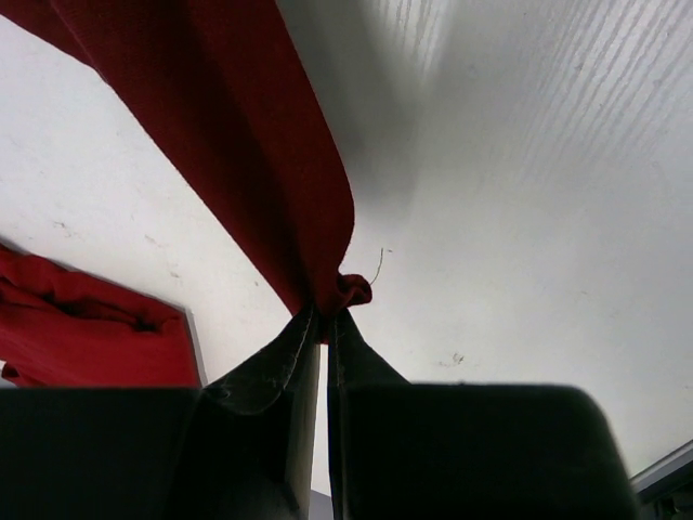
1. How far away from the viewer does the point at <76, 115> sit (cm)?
22.2 centimetres
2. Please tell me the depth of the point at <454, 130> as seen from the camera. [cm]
16.9 centimetres
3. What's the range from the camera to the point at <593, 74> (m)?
0.142 metres
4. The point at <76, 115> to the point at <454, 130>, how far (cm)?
19.5 centimetres
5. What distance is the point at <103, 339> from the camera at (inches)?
11.5 inches
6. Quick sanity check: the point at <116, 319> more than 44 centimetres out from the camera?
No
